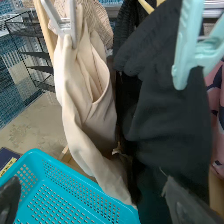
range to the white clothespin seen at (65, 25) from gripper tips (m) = 0.146
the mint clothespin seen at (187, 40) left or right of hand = right
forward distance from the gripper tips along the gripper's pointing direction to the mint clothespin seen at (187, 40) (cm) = 1.7
